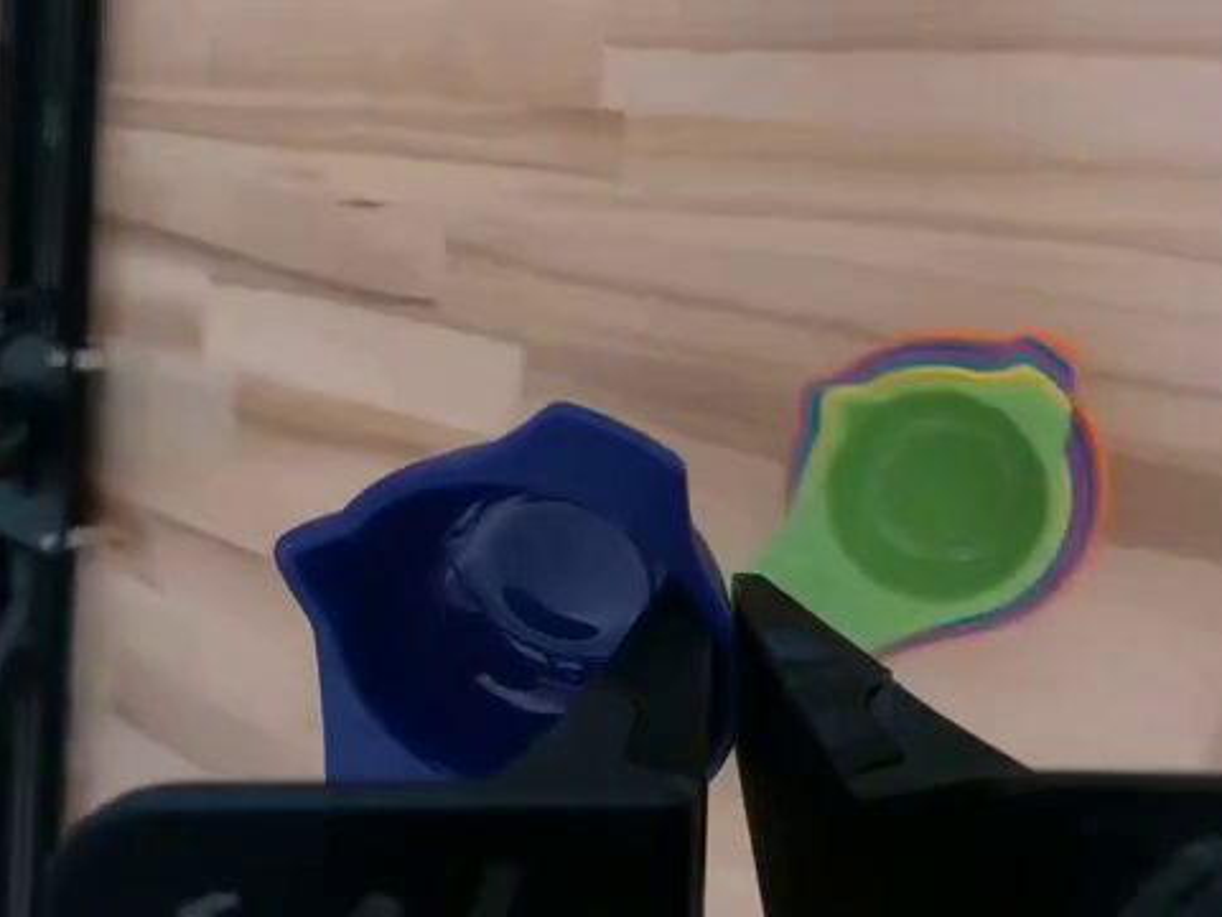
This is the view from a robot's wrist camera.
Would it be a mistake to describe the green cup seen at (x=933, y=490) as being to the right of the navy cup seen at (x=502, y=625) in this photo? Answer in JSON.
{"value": "no"}
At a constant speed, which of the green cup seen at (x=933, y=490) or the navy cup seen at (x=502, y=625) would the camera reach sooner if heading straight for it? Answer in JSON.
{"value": "the navy cup"}
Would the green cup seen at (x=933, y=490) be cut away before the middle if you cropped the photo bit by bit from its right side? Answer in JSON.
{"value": "yes"}
